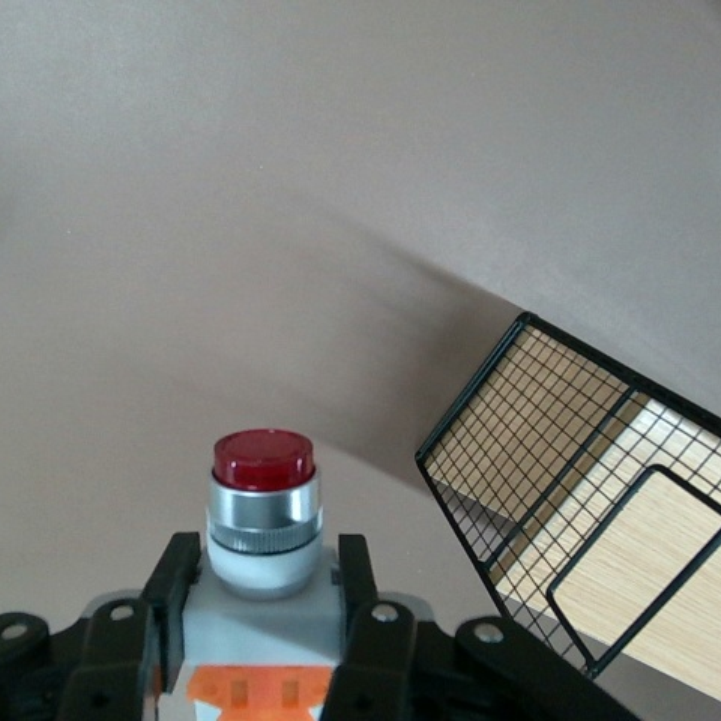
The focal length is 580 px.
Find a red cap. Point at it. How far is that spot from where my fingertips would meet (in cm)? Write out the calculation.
Where the fingertips would meet: pixel (267, 587), depth ≈ 16.4 cm
Red cap: pixel (263, 458), depth ≈ 13.2 cm
Ahead = object depth - fingertip depth = 13.2 - 16.4 = -3.2 cm
Right of the fingertips ≈ 0.1 cm
Down from the fingertips ≈ -4.1 cm
Total distance = √(ahead² + right² + down²) = √((-3.2)² + 0.1² + (-4.1)²) = 5.2 cm
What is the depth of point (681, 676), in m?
0.404
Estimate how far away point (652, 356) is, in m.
0.498
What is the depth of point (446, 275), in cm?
46.0
